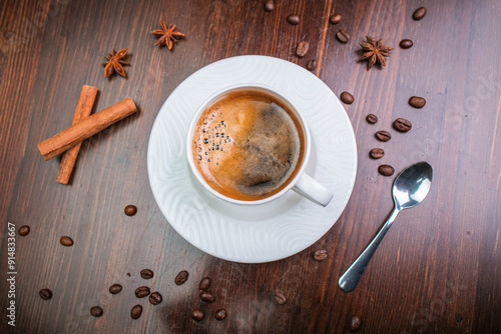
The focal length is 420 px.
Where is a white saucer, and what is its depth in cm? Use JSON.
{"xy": [272, 216], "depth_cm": 30.0}
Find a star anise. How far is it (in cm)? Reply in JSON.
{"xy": [374, 52], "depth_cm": 34.9}
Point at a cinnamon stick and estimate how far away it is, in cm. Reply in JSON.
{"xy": [85, 128], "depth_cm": 34.1}
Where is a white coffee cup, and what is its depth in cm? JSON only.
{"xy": [294, 183], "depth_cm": 25.9}
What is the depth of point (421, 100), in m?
0.35
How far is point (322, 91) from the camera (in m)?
0.30
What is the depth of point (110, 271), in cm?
35.2
